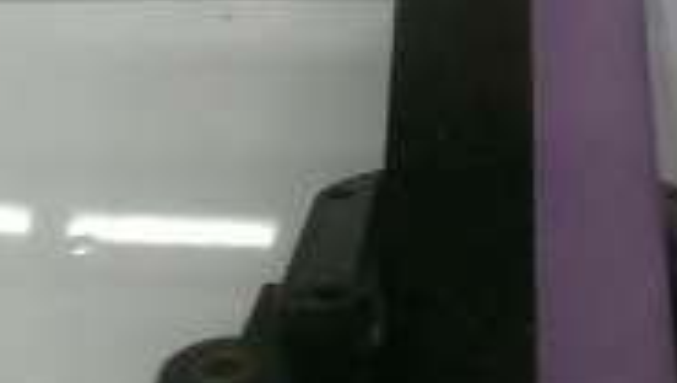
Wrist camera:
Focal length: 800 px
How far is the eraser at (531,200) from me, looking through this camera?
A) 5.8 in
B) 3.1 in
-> B
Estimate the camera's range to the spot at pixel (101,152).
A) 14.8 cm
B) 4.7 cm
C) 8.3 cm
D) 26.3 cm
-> A
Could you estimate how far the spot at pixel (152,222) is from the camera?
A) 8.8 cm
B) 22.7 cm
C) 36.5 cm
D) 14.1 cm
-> D
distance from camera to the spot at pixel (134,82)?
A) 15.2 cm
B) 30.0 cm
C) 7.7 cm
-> A
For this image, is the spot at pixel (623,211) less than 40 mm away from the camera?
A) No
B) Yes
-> A
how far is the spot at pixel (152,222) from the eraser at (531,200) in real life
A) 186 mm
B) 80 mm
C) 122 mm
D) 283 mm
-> B
